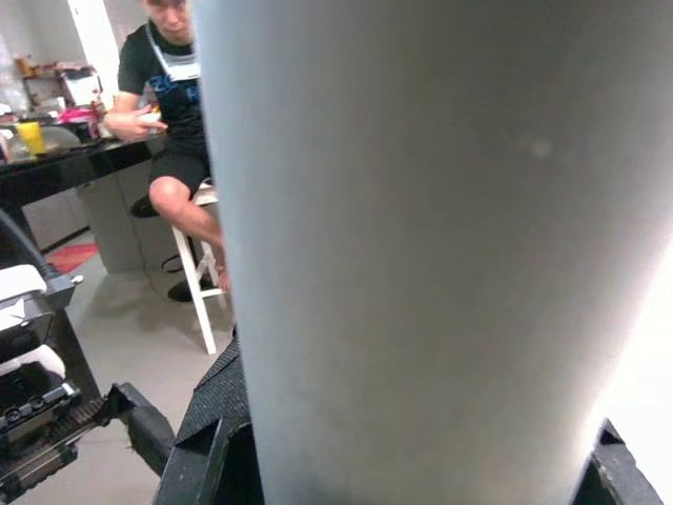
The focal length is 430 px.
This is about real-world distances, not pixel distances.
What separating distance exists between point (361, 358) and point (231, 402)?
0.03 meters

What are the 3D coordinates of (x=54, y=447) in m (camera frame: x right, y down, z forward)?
(-0.136, 0.097, 0.206)

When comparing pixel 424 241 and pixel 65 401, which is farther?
pixel 65 401

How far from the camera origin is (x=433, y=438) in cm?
5.2

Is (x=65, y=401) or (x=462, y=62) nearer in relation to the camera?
(x=462, y=62)

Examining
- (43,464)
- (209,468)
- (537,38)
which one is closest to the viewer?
(537,38)

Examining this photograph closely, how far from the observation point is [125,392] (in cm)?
22.6

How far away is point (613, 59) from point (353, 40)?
2.2 cm

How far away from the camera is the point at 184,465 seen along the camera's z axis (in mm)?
60

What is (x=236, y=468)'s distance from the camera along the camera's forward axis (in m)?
0.06

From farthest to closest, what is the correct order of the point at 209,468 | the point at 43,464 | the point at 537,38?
the point at 43,464 → the point at 209,468 → the point at 537,38

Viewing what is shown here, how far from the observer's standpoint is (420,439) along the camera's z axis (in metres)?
0.05

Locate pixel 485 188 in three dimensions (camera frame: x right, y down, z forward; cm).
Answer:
(1.4, -0.6, 3.9)

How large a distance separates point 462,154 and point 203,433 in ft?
0.18

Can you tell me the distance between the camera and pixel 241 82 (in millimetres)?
44

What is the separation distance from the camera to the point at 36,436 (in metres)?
0.20

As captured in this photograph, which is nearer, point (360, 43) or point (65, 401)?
point (360, 43)

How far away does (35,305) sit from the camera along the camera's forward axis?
0.18 meters

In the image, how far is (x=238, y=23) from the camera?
1.64 inches

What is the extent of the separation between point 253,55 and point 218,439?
0.05 meters

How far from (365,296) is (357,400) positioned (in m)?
0.01

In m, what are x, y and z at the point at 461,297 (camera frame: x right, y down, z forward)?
(0.013, 0.005, 0.044)
